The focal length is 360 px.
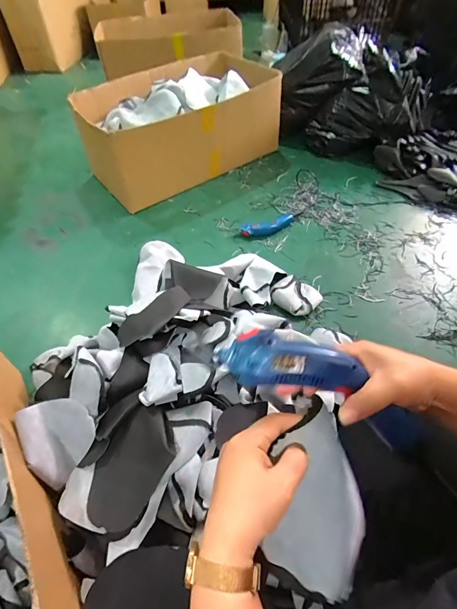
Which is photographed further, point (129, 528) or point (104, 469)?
point (104, 469)

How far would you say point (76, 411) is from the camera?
666 millimetres

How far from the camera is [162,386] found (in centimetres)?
66.0

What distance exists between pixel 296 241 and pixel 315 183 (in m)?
0.394

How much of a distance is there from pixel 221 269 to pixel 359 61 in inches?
54.22

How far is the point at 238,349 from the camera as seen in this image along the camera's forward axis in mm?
325

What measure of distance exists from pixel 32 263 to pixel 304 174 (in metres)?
1.139

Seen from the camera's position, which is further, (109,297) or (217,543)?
(109,297)

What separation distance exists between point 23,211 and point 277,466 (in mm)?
1505

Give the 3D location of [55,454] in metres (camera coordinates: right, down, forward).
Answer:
(-0.320, 0.278, 0.658)

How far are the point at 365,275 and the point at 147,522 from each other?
0.949m

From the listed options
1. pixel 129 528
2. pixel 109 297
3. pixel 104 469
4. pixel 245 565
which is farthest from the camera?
pixel 109 297

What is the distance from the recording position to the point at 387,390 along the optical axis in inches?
12.72

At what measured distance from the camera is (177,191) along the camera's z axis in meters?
1.489

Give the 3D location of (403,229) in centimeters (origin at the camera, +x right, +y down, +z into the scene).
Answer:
(66.0, -28.2, 134.0)

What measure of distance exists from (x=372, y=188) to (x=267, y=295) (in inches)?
31.97

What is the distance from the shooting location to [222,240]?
1.334m

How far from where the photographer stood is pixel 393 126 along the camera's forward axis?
153.2 cm

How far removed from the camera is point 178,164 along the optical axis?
139.0 centimetres

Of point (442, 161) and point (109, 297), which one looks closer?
point (109, 297)

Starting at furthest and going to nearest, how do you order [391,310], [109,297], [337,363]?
[109,297] → [391,310] → [337,363]

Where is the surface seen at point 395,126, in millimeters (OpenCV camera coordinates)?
(717, -767, 1531)

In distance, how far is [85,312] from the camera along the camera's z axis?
3.854 ft
